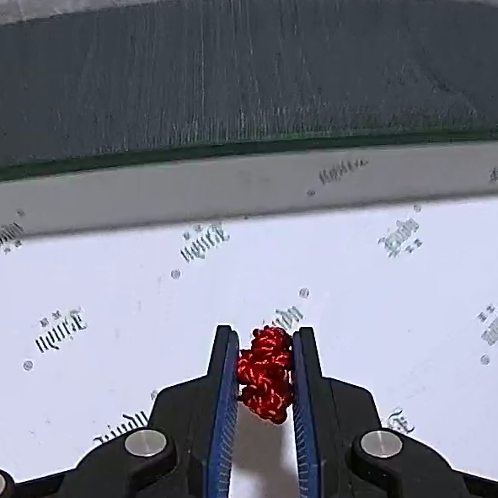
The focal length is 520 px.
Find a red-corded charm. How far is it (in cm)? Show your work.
Pixel: (263, 366)
Edges: (263, 328), (265, 419)
Size in the image = sqrt((265 - 263)^2 + (419 - 328)^2) = 91 px
True size ≈ 2.1 cm
Distance from the camera = focal length * true size / size in the image = 520 * 2.1 / 91 = 12.0 cm
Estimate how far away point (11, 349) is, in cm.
15.2
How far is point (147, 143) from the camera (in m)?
0.238
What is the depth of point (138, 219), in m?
0.181
